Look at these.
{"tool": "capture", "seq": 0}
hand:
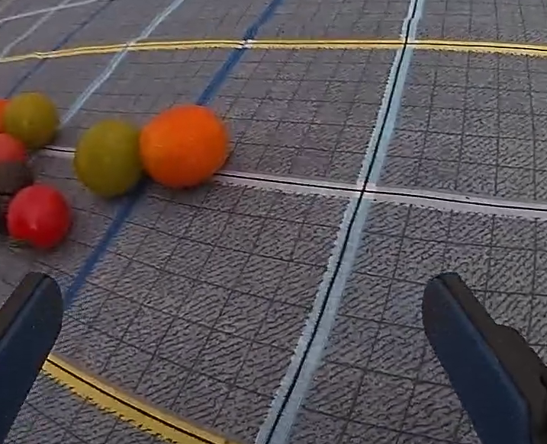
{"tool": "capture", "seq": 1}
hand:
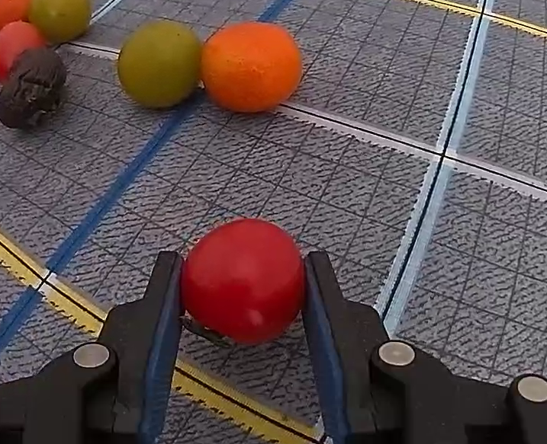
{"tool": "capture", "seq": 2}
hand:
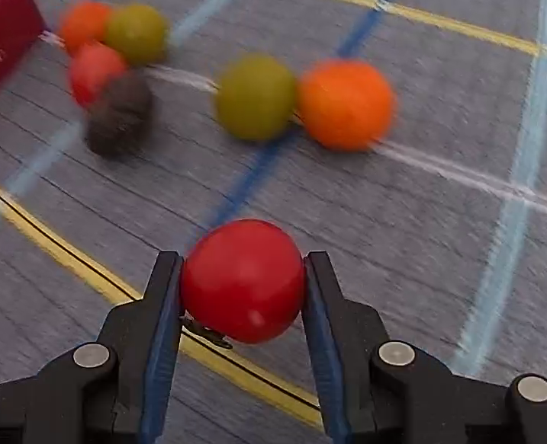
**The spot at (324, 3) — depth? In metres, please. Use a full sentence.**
In camera coordinates, the spot at (324, 3) has a depth of 0.267 m.

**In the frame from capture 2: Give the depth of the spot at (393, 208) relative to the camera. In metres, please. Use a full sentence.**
The spot at (393, 208) appears at a camera distance of 0.178 m.

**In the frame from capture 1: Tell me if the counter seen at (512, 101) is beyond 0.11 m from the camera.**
Yes.

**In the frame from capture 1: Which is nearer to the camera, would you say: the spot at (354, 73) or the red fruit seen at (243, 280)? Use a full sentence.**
Between the spot at (354, 73) and the red fruit seen at (243, 280), the one that comes first in depth is the red fruit seen at (243, 280).

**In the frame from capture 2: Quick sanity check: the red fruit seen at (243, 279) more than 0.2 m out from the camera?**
No.

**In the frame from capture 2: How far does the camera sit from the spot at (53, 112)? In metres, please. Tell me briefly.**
The spot at (53, 112) is at a depth of 0.234 m.

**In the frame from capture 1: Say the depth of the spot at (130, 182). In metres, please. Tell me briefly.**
The spot at (130, 182) sits 0.169 m from the camera.

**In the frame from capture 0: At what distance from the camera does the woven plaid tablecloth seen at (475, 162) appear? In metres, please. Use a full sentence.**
From the lens, the woven plaid tablecloth seen at (475, 162) is about 0.179 m away.

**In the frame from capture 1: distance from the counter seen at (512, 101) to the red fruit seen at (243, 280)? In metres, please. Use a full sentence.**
As the crow flies, the counter seen at (512, 101) to the red fruit seen at (243, 280) is 0.146 m.

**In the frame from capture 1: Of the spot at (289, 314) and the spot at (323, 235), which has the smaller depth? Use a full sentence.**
When the spot at (289, 314) and the spot at (323, 235) are compared by distance to the camera, the closer is the spot at (289, 314).

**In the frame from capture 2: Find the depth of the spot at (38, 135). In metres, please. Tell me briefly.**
The spot at (38, 135) is at a depth of 0.225 m.

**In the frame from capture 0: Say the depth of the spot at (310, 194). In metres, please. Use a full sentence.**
Looking through the camera, the spot at (310, 194) is about 0.193 m away.

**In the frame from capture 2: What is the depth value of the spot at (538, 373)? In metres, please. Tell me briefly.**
The spot at (538, 373) is at a depth of 0.133 m.

